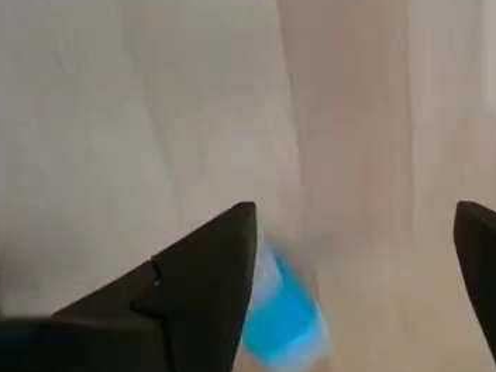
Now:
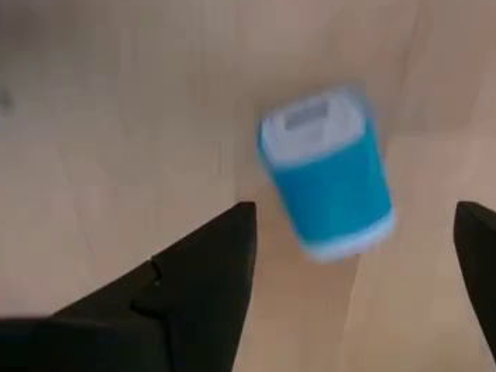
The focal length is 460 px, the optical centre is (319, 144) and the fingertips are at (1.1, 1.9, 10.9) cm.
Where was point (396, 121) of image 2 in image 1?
[314, 251]
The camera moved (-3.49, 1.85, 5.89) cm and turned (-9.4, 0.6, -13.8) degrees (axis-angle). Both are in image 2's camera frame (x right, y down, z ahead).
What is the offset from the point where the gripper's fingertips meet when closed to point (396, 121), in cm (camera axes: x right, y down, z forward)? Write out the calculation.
Match in image 1: (314, 251)
Lens distortion: small
Corrected for the turn = (314, 251) rotated by (9.4, -0.6, 13.8) degrees = (294, 170)
Parallax in x = 294 − 396 = -102 px
Pixels from centre = 294 − 319 = -25 px
Depth = (focal length × move right − pixels from centre × move ahead) / parallax = (460 × (-3.49) − (-25) × 5.89) / (-102) = (-1605.4 − (-147.25)) / (-102) = -1458.15 / (-102) = 14.3 cm
Right of the camera = (x − centre x) × depth / focal length = (396 − 319) × 14.3 / 460 = 2.4 cm
Down from the camera = (y − centre y) × depth / focal length = (121 − 144) × 14.3 / 460 = -0.7 cm
Offset = (right, down, depth) − fingertips = (2.4, -0.7, 14.3) − (1.1, 1.9, 10.9) = (1.3, -2.6, 3.4) cm
Between the fingers? no
